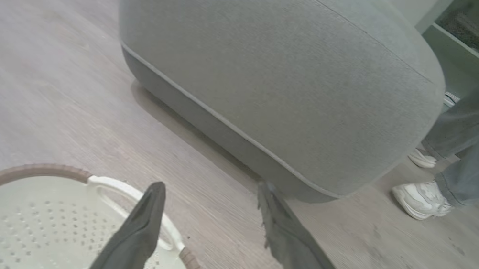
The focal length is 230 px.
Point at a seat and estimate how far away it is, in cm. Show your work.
Pixel: (286, 91)
Edge pixels: (158, 99), (442, 99)
Size in the image = 442 - 158 = 284 px
Actual size ~ 48.7 cm
Distance = focal length * actual size / size in the image = 230 * 48.7 / 284 = 39.4 cm
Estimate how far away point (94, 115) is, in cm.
48.4
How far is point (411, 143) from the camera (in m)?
0.335
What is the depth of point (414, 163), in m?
0.960
